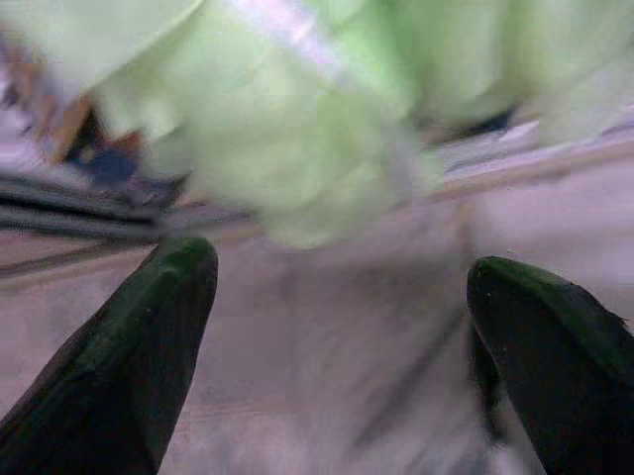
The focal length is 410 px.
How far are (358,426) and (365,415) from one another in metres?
0.022

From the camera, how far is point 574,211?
0.568 metres

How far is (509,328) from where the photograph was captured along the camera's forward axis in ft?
0.274

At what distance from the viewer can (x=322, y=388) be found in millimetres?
672

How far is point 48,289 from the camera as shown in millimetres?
881

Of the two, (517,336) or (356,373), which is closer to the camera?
(517,336)

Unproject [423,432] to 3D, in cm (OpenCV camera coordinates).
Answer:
(16.0, 30.4, 61.6)

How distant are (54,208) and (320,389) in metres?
0.476

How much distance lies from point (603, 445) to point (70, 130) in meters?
0.445

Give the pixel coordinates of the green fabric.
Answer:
[297,109]

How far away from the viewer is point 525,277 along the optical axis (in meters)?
0.080

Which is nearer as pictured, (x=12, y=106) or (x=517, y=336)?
(x=517, y=336)

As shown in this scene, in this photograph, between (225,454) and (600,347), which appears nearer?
(600,347)

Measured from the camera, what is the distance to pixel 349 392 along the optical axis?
658mm

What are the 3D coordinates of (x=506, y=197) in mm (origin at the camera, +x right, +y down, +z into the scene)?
(280, -58, 599)

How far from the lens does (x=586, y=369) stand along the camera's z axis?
6.1 cm

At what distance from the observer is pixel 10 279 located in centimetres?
81.8

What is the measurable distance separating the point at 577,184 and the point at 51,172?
0.691 m
